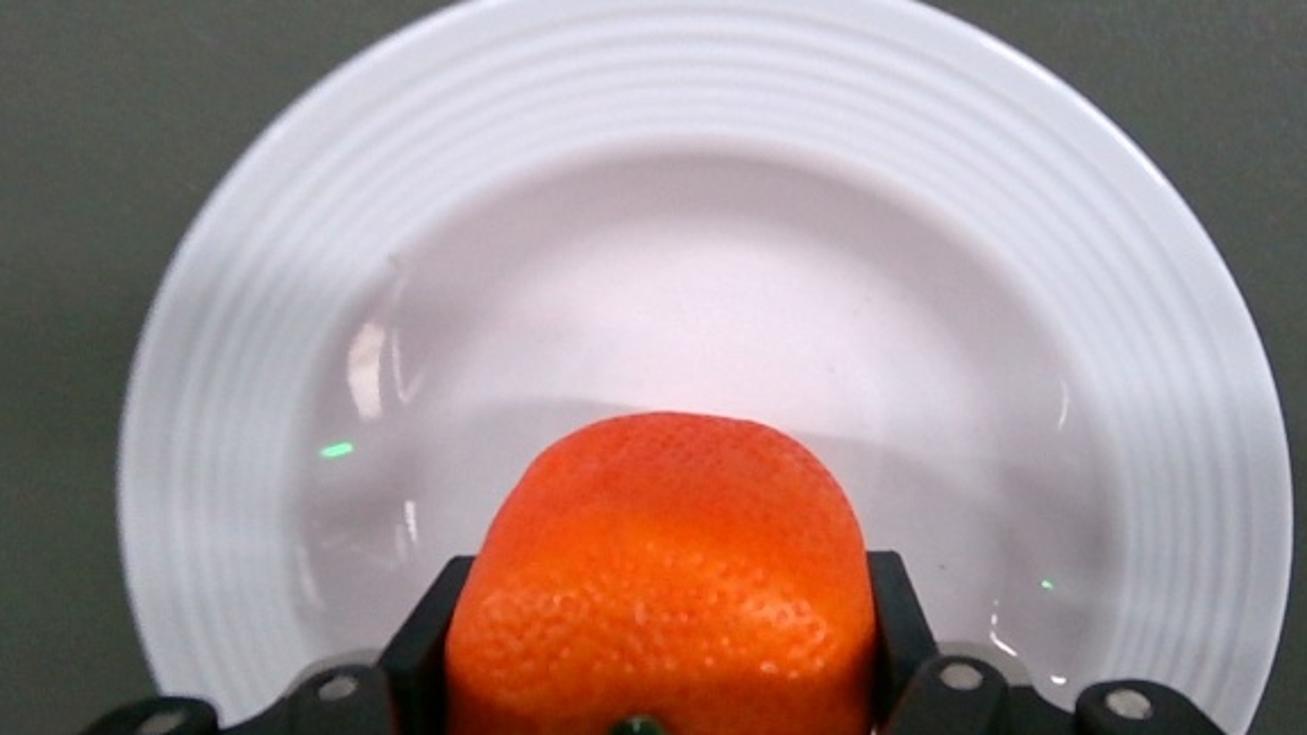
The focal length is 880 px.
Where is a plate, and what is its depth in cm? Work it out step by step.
Pixel: (774, 196)
Opposite edges: (143, 335), (1262, 352)
Span in pixels = √((1262 - 143)² + (352 - 335)²) = 1119 px
Actual span ≈ 20.1 cm
Depth = focal length · actual span / span in pixels = 880 · 20.1 / 1119 = 15.8 cm
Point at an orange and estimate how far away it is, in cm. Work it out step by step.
Pixel: (659, 656)
Opposite edges: (452, 622), (872, 622)
Span in pixels = 872 - 452 = 420 px
Actual span ≈ 5.8 cm
Depth = focal length · actual span / span in pixels = 880 · 5.8 / 420 = 12.2 cm
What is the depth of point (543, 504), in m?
0.129
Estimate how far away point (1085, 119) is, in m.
0.148
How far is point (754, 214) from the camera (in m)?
0.172
